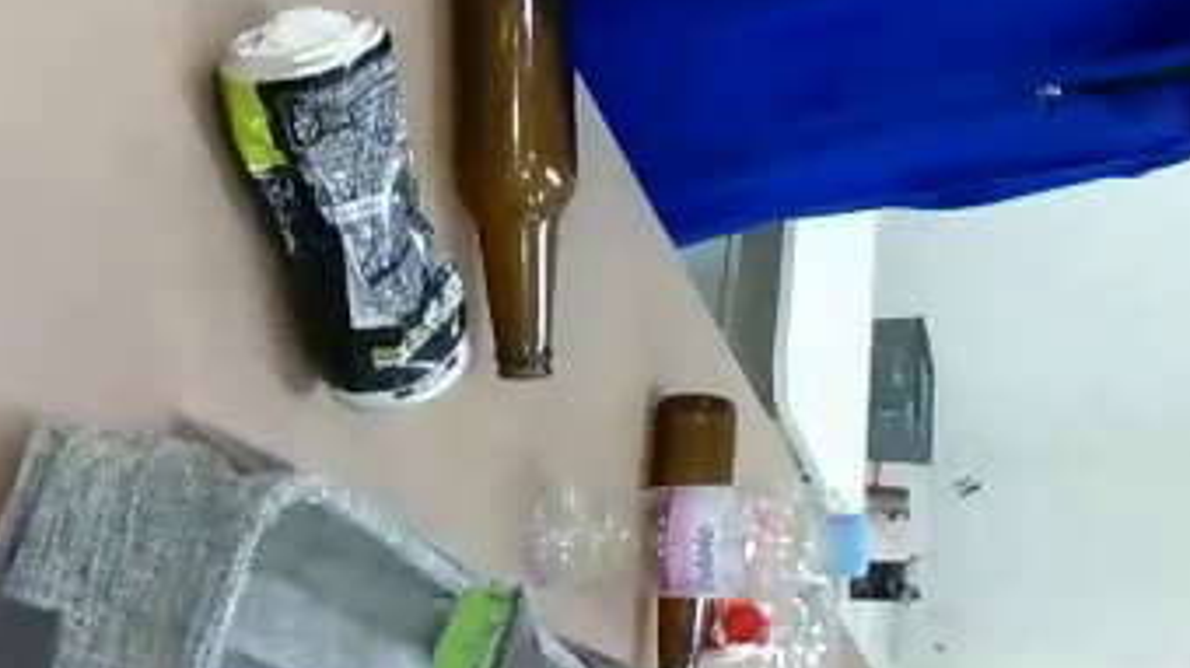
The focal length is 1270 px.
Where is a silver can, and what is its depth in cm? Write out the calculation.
Location: (348, 211)
Edge pixels: (286, 13), (397, 400)
Size in pixels = √((397 − 286)² + (400 − 13)²) = 403 px
Physical size ≈ 13.5 cm
Depth = focal length × physical size ÷ size in pixels = 1270 × 13.5 ÷ 403 = 42.5 cm
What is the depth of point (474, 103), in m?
0.546
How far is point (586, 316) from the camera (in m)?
0.712
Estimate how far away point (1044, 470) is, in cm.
364.5
